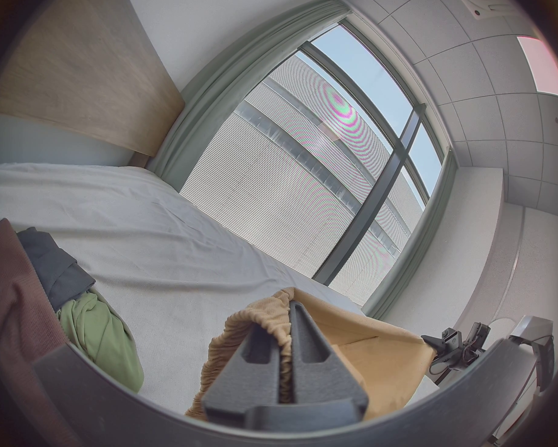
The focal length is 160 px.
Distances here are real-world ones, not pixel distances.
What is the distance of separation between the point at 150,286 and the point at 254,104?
124.6 centimetres

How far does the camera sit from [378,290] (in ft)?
4.910

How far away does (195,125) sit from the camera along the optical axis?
30.36 inches

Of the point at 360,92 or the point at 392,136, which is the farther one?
the point at 392,136

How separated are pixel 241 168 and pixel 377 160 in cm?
135.0

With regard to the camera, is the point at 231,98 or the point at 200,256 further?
the point at 231,98

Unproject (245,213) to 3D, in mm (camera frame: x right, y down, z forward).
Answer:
(-240, -75, 1135)

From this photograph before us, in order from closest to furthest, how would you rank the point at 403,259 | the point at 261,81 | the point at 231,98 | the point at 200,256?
1. the point at 200,256
2. the point at 231,98
3. the point at 261,81
4. the point at 403,259

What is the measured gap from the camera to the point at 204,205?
1.034 metres

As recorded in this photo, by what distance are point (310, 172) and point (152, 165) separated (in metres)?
1.121

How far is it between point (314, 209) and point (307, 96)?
95.7 centimetres

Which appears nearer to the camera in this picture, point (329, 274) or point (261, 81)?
point (261, 81)

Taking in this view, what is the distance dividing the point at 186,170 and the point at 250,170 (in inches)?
17.07

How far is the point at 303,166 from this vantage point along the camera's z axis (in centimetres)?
118.8

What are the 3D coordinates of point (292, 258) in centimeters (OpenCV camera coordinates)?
(11.8, 29.6, 133.3)

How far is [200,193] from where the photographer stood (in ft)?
3.314

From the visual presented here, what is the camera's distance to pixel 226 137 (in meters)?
0.986

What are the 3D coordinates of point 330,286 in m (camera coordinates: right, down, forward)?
(0.483, 0.590, 1.379)

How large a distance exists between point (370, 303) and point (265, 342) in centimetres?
193.5

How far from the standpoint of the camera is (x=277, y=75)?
97.2cm

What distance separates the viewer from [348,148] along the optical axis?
126.6 cm

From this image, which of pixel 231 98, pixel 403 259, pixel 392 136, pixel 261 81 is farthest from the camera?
pixel 403 259

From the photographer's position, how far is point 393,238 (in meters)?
1.519
